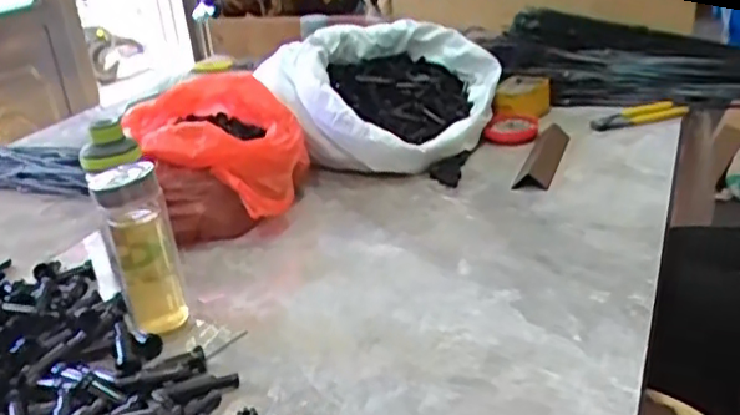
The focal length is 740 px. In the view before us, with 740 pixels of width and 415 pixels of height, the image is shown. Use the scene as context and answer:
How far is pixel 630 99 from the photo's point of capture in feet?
3.712

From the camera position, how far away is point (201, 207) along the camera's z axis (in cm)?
92.3

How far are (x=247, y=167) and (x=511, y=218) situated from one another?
1.115ft

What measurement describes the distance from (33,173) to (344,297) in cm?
68.7

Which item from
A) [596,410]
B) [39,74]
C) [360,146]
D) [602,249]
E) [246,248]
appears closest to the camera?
[596,410]

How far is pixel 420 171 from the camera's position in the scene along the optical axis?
1074mm

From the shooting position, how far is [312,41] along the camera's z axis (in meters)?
1.165

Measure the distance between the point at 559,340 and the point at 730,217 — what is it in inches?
61.49

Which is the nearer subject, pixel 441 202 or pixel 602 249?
pixel 602 249

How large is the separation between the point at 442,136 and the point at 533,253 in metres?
0.306

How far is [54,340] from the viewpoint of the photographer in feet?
2.424

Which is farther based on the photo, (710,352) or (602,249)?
(710,352)

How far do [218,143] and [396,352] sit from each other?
0.384 m

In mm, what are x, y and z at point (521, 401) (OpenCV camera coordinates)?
(127, 163, 620)

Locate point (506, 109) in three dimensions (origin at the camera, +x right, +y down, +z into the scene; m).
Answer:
(0.220, -0.159, 1.192)

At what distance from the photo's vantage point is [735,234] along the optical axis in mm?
1064

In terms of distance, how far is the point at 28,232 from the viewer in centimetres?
106.0

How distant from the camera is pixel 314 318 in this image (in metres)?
0.764

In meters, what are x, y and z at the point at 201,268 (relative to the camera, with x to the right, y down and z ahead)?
(-0.200, 0.072, 0.872)

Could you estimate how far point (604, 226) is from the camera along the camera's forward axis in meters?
0.864

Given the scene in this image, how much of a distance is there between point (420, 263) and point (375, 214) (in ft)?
0.491

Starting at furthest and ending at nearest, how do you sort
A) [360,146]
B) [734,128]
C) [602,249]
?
1. [734,128]
2. [360,146]
3. [602,249]

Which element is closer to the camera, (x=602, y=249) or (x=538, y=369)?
(x=538, y=369)
